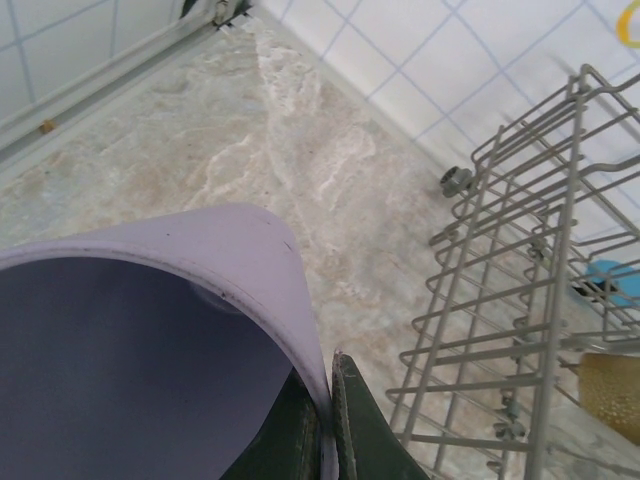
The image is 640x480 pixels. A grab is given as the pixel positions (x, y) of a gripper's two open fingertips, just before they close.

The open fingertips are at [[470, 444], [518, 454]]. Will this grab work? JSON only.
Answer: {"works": true}

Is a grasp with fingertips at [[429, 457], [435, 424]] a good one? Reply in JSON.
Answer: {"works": false, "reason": "blocked"}

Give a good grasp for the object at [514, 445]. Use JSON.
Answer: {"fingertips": [[483, 457], [492, 424]]}

